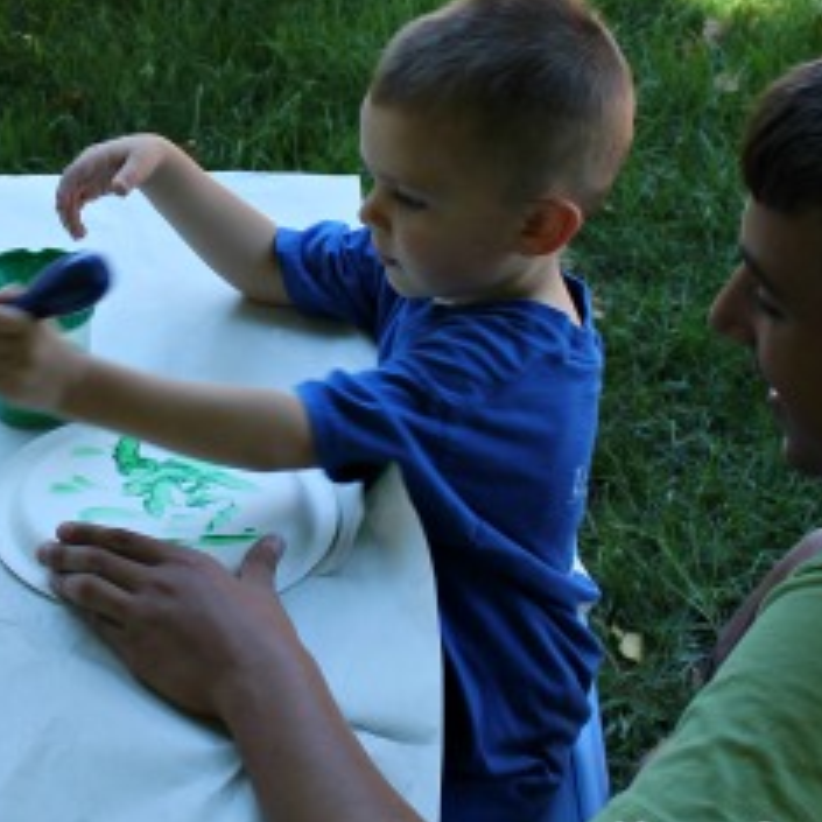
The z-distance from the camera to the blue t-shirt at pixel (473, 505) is 193cm.
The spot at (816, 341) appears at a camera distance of 176cm.
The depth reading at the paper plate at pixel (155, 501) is 192cm.
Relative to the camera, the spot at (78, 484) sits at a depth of 193cm.
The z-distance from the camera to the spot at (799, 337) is 176cm.
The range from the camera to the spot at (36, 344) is 189cm.
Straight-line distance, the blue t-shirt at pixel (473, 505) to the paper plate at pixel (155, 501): 20cm.
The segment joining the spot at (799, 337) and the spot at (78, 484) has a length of 45cm.
